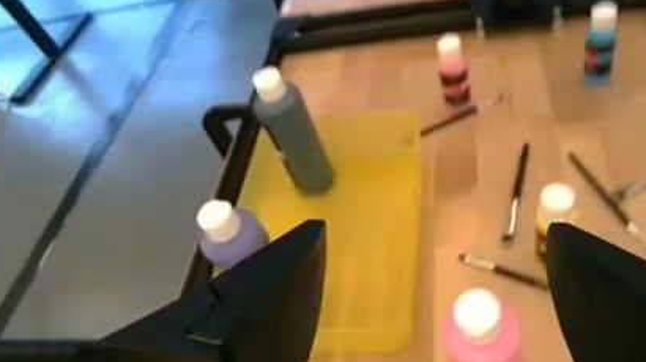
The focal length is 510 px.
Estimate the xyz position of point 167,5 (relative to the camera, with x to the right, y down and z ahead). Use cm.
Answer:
(-89.0, -102.3, 303.8)

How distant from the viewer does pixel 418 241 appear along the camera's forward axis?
1.722 feet

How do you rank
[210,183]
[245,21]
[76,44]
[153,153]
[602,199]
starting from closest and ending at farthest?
[602,199], [210,183], [153,153], [245,21], [76,44]

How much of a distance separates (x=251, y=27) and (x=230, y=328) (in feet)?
8.852

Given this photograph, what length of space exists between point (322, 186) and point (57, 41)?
2987mm

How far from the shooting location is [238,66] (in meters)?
2.421

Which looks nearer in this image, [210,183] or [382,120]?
[382,120]

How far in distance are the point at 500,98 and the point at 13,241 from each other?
2.010m

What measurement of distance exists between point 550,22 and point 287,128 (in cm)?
41.8

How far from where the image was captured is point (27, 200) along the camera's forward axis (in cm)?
219.3

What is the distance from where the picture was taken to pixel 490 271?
48.0 centimetres

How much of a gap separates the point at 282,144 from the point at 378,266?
162 millimetres

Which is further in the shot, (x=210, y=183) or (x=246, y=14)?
(x=246, y=14)

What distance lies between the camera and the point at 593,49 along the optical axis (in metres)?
0.548

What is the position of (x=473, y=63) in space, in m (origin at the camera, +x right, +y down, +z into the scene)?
(0.207, -0.161, 0.675)

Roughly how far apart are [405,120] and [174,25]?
257.4 cm

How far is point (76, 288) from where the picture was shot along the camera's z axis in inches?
71.37

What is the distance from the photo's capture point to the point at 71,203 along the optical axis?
2108mm

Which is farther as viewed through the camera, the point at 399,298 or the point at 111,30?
the point at 111,30

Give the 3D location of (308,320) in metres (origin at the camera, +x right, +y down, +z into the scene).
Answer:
(-0.002, 0.025, 0.093)

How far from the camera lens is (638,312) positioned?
0.225ft

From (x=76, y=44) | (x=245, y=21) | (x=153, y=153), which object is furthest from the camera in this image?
(x=76, y=44)

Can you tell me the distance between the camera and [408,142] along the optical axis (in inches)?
23.45
